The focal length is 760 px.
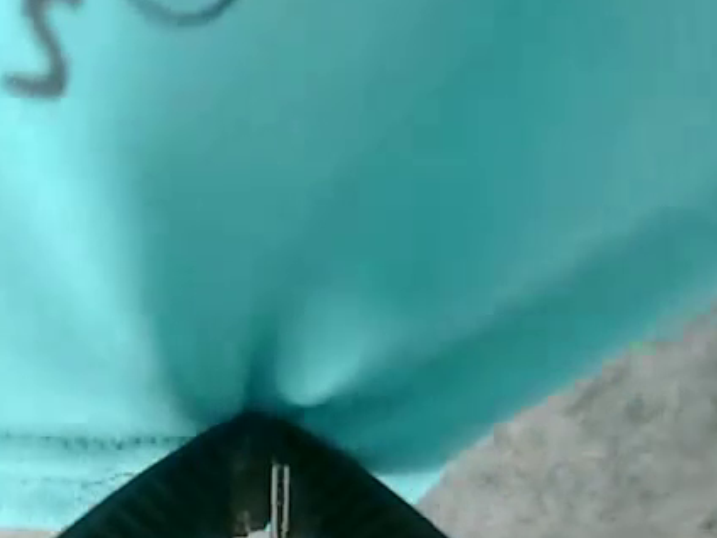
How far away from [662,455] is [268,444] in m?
0.074

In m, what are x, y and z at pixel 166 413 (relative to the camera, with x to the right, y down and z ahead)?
(-0.031, 0.024, 0.122)

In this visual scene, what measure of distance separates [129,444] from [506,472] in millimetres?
69

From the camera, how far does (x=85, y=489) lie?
0.131 metres

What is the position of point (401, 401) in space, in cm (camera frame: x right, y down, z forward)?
(0.7, 2.1, 12.1)

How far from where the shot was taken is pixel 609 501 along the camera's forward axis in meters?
0.151

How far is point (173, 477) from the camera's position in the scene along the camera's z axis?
10.8 centimetres

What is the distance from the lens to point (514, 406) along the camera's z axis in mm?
123

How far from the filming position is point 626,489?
14.9 centimetres

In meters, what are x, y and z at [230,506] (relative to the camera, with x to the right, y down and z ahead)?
(-0.019, 0.035, 0.111)

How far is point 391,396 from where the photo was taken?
12.1 cm

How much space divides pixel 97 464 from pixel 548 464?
0.081m

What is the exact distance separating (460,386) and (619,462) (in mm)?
43

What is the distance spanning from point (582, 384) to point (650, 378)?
0.039 ft

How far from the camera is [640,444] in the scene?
0.139 meters

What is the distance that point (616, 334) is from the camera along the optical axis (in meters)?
0.114

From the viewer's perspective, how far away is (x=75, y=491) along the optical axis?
131mm
